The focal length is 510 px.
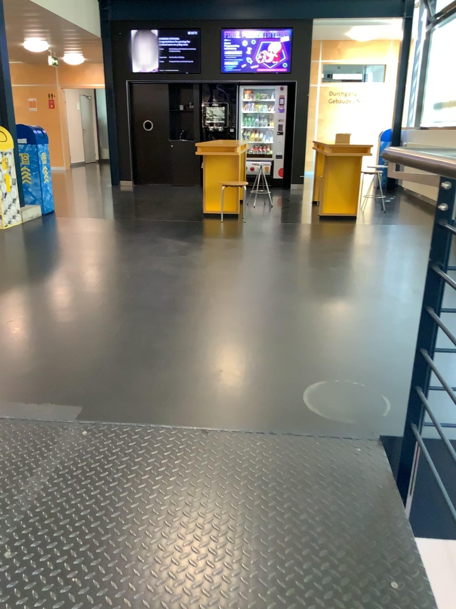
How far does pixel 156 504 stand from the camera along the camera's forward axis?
148 centimetres

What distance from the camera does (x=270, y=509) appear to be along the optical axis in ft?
4.81

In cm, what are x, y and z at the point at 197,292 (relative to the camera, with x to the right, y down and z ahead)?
(-20, -4, 342)

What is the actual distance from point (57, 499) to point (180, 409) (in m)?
0.61

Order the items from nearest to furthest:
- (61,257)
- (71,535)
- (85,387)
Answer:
(71,535), (85,387), (61,257)

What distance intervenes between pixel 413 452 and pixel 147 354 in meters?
1.31

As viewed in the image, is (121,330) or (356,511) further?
(121,330)

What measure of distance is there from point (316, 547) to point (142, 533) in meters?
0.47

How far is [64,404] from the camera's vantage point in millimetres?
2021

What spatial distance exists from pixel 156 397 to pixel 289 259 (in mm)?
2460

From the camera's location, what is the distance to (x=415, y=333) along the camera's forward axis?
162cm

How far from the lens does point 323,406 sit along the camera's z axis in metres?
2.03

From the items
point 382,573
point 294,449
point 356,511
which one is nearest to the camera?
point 382,573

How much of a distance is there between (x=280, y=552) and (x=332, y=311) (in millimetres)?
1926

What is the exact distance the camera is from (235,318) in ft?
9.71

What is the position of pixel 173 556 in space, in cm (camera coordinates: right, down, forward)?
(-14, 67, 130)

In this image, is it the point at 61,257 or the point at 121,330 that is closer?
the point at 121,330

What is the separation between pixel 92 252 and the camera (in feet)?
14.6

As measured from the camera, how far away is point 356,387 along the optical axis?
2180 millimetres

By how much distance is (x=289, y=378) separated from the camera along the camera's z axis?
2.26 m

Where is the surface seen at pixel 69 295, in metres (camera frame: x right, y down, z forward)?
(-1.05, -0.02, 3.35)

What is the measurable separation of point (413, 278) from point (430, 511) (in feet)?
6.89
